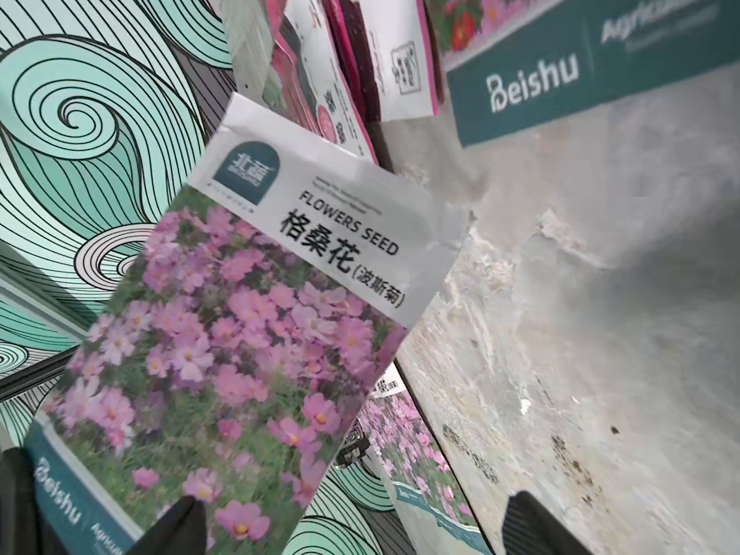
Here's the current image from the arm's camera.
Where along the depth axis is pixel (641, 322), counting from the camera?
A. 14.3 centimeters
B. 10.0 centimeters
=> B
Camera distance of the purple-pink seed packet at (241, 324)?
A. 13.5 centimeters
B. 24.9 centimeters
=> A
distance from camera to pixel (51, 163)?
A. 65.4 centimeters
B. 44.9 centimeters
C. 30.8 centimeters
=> B
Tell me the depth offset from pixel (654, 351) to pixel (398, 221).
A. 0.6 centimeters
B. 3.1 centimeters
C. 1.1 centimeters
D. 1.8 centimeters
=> B
